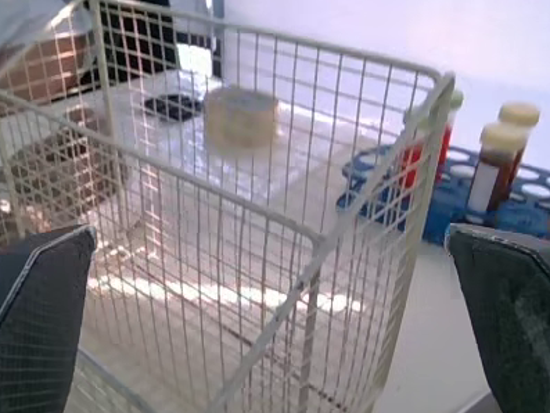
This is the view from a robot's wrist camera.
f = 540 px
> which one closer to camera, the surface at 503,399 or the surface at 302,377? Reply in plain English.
The surface at 503,399 is closer.
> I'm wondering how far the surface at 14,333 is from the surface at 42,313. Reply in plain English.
About 9 mm.
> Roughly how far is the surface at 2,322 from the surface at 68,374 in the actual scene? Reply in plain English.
Roughly 25 mm.
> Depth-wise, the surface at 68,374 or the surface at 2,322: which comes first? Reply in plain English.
The surface at 2,322 is closest.
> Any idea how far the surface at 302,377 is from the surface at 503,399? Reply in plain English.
About 154 mm apart.
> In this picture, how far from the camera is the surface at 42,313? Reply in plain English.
I'd estimate 74 mm.
